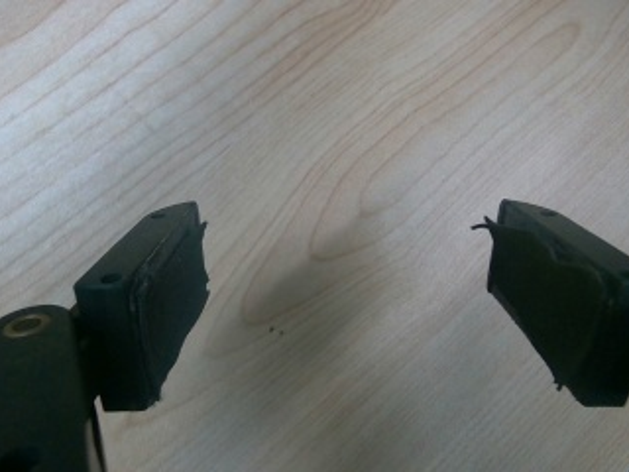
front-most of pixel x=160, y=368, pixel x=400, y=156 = pixel x=160, y=368
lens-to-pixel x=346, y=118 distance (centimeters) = 14.2
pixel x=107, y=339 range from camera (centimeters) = 7.3
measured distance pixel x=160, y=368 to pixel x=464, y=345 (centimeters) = 10.3
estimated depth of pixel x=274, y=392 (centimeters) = 13.7
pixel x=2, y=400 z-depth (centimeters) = 5.6
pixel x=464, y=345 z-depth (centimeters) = 14.4
